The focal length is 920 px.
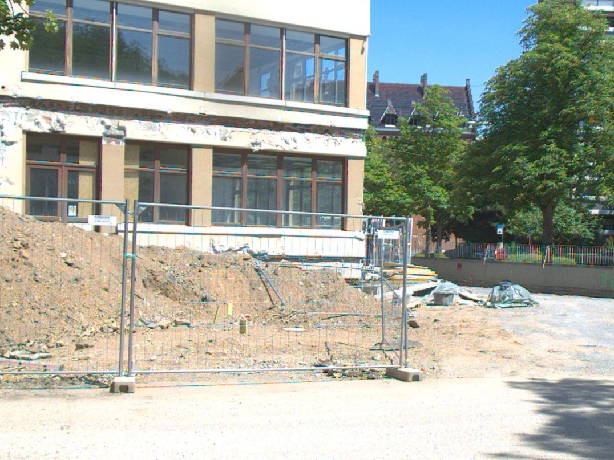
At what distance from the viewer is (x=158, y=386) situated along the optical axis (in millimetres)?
10766

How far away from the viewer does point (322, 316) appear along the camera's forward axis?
66.6 ft

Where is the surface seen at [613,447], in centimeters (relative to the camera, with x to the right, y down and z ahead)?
(255, 173, 744)

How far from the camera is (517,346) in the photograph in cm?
1594

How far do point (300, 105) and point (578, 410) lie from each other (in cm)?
2410

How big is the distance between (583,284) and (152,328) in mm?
23552

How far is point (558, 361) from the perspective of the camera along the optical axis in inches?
556

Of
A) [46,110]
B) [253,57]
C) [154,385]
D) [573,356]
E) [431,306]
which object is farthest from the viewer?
[253,57]

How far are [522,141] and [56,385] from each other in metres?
39.2

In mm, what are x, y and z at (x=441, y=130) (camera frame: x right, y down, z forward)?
(7745, -5481, 52853)

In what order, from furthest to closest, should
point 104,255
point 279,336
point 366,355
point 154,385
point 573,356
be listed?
point 104,255 → point 279,336 → point 573,356 → point 366,355 → point 154,385

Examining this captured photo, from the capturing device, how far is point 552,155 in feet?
133

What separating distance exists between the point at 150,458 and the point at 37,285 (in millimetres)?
9182

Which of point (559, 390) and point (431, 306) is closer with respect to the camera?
point (559, 390)

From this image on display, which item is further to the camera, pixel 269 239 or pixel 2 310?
pixel 269 239

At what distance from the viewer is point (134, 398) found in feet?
32.2

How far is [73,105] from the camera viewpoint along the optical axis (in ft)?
95.9

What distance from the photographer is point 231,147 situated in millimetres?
31608

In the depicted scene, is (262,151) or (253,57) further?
(253,57)

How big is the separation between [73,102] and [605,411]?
22.9 metres

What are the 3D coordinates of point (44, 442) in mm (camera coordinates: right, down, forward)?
(-2134, 1651, 7729)

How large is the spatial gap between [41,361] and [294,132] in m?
21.0

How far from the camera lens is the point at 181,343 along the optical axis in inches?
573
